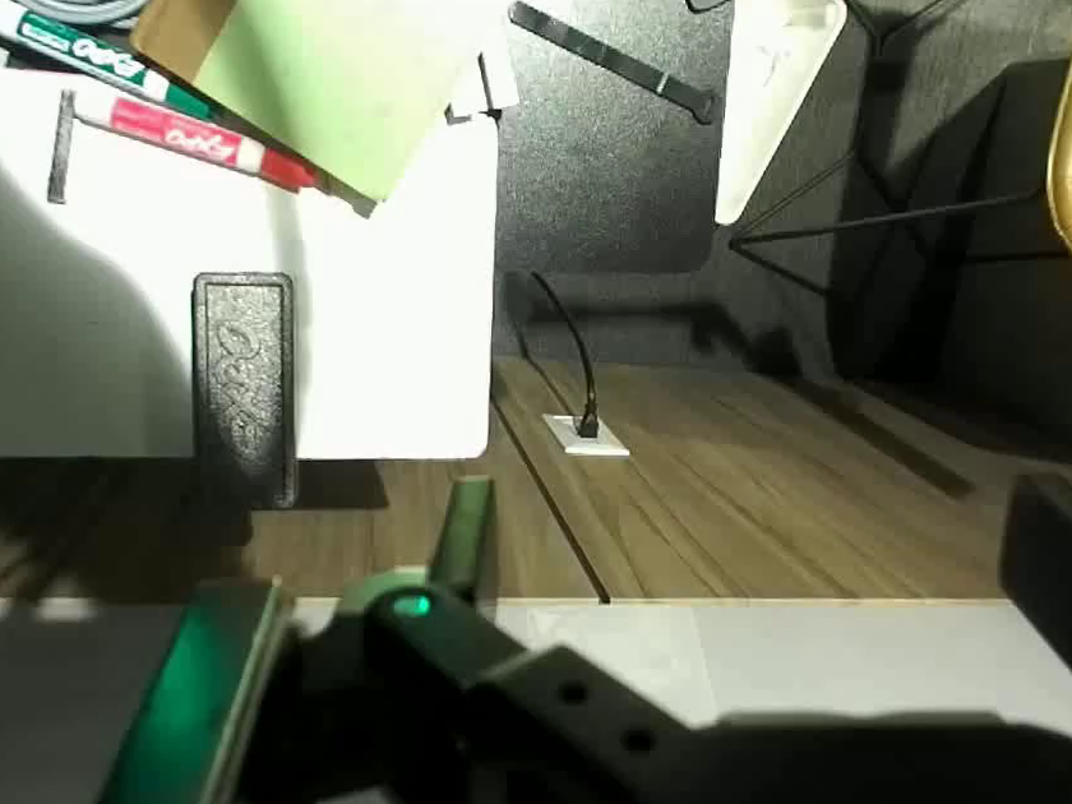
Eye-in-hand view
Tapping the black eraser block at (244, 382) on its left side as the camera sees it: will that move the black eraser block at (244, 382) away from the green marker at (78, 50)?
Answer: yes
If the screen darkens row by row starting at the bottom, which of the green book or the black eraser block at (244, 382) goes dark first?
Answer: the black eraser block
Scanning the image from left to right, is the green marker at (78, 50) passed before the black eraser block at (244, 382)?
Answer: yes
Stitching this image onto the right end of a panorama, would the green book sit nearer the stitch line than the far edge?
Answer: yes
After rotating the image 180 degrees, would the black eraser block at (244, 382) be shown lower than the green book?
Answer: no
